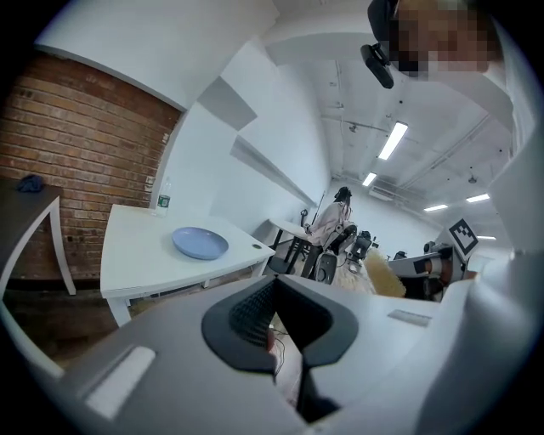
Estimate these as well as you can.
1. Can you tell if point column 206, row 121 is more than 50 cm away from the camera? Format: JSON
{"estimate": true}
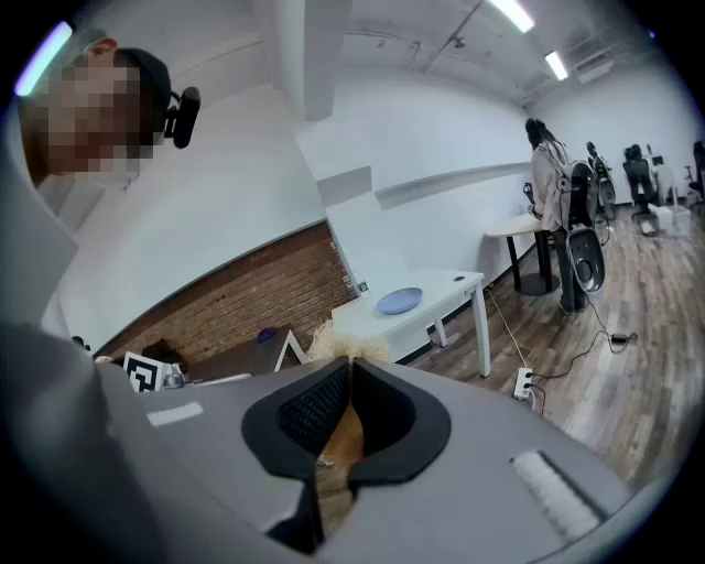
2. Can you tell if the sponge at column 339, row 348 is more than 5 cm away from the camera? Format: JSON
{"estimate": true}
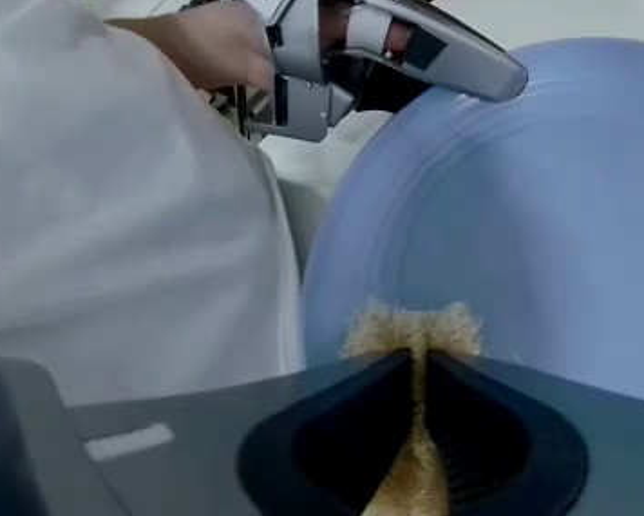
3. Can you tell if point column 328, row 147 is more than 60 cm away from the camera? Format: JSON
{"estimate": false}
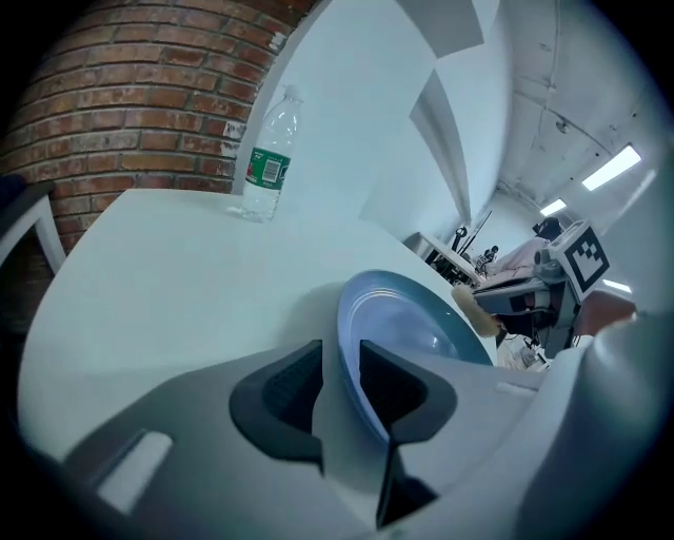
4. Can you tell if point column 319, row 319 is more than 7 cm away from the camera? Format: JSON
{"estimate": true}
